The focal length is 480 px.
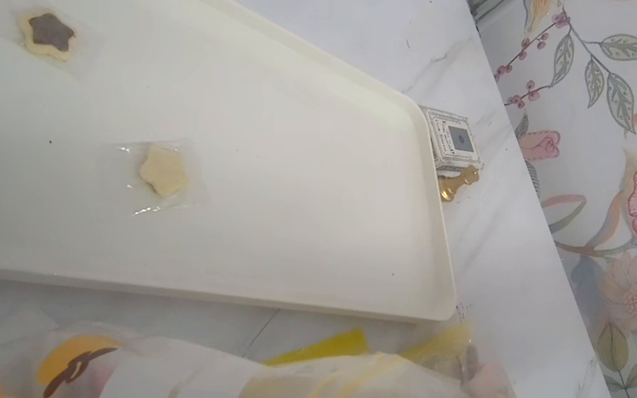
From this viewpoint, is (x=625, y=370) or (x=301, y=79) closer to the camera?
(x=301, y=79)

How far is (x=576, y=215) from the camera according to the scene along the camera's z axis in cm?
72.3

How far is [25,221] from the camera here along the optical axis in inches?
10.31

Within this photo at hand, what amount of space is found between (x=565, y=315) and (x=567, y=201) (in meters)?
0.20

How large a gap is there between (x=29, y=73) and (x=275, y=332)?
20.5 cm

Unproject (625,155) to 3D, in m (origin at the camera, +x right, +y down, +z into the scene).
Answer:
(0.450, -0.058, 0.673)

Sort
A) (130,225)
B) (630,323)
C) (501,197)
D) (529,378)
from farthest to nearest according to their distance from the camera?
1. (630,323)
2. (501,197)
3. (529,378)
4. (130,225)

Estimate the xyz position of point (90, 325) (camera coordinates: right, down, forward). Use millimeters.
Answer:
(-119, 63, 263)

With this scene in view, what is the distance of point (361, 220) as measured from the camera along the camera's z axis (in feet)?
1.35

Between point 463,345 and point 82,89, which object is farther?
point 463,345

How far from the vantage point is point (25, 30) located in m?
0.30

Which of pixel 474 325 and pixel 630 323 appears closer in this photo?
pixel 474 325

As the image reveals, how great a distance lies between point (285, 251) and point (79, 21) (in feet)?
0.62

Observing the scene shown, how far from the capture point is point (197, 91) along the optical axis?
361 mm

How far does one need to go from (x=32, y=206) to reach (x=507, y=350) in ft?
1.47

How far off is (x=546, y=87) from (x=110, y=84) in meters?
0.68

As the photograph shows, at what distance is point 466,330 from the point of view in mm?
458

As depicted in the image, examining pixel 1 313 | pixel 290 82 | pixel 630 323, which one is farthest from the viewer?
pixel 630 323

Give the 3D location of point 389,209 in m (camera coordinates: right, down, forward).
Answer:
(0.068, 0.010, 0.441)

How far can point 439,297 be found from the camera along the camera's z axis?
1.450 feet

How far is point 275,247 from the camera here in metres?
0.35

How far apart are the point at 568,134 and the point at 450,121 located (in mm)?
294

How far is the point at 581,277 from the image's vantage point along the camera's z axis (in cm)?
71.4
